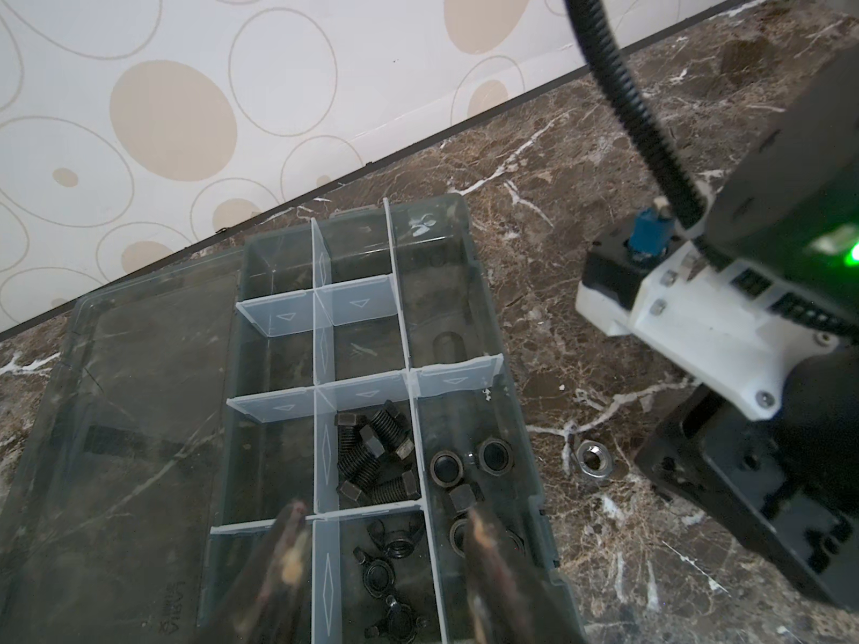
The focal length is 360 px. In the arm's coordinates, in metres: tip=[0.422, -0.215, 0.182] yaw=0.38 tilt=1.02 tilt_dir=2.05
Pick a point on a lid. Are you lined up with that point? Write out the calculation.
Lid: pixel (94, 564)
Spot straight below the gripper: (426, 540)
Error right in the image ~ -0.247 m
Error up in the image ~ -0.012 m
Image right, in the arm's axes = (cos(yaw), sin(yaw)) = (cos(0.38), sin(0.38)) = (0.929, 0.371)
Image up, in the arm's axes = (-sin(yaw), cos(yaw)) = (-0.371, 0.929)
Move = error right * image right + error up * image up = -0.247 * (0.929, 0.371) + (-0.012) * (-0.371, 0.929) = (-0.225, -0.103) m
New position = tip + move = (0.422, -0.215) + (-0.225, -0.103) = (0.197, -0.318) m
Length of the move = sqrt((-0.225)**2 + (-0.103)**2) = 0.247 m
Lined up (within 0.02 m)? 0.247 >= 0.02, so no
